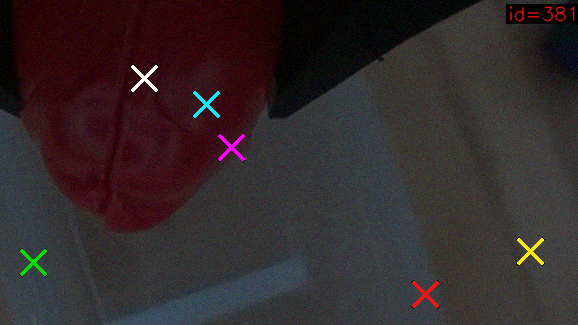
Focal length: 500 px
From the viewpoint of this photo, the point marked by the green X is 6 in away.
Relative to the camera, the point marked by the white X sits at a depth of 3 in.
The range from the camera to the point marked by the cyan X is 3 in.
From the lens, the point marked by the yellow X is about 10 in away.
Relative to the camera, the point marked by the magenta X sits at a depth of 3 in.
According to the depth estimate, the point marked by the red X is 9 in from the camera.
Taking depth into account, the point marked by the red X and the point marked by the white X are 7 in apart.
